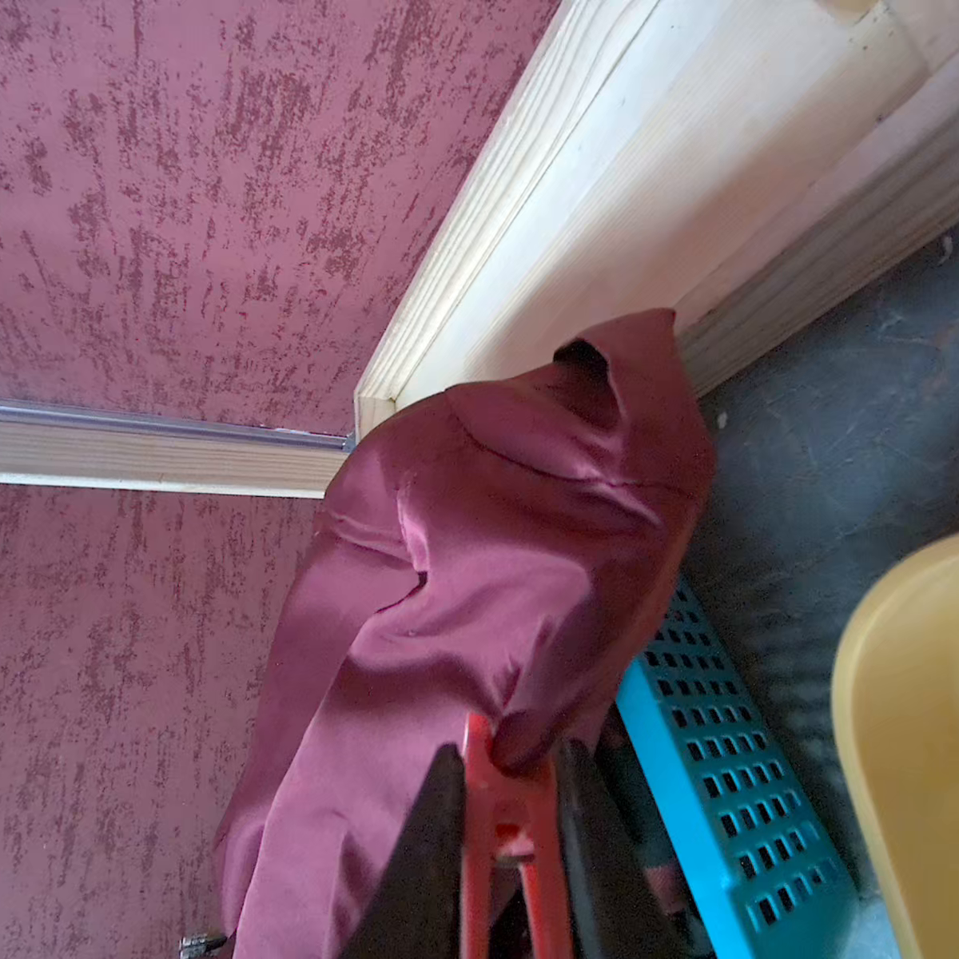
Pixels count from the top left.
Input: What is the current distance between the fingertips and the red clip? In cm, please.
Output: roughly 1.2 cm
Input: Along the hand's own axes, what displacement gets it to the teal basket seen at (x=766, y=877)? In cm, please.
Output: right: 8.0 cm, down: 9.2 cm and forward: 3.5 cm
